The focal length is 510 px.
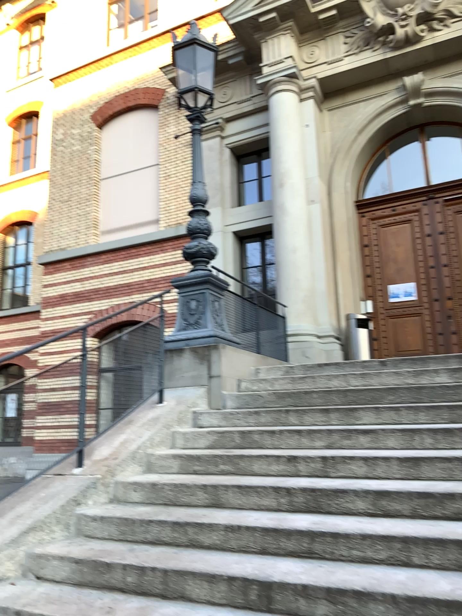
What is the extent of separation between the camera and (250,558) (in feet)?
8.00

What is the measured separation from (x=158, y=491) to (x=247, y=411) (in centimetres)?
113

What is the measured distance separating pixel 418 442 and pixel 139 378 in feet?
7.00

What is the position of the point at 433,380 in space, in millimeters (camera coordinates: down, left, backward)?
(618, -1593, -4020)

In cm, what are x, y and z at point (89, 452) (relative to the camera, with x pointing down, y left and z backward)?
(106, 99, -360)

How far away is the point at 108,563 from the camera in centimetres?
253

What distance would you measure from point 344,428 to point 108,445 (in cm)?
169

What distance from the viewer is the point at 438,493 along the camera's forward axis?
8.44 ft

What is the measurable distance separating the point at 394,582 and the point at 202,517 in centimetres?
110

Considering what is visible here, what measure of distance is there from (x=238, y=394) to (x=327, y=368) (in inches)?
39.0

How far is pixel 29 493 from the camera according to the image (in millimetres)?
3148

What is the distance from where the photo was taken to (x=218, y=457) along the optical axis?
345cm

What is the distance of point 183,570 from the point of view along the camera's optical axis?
2393 mm

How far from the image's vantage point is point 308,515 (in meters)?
2.73

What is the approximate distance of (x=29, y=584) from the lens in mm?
2525

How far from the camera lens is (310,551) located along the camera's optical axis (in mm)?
2393

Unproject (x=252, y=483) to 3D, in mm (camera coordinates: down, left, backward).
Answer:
(1087, -135, -3057)
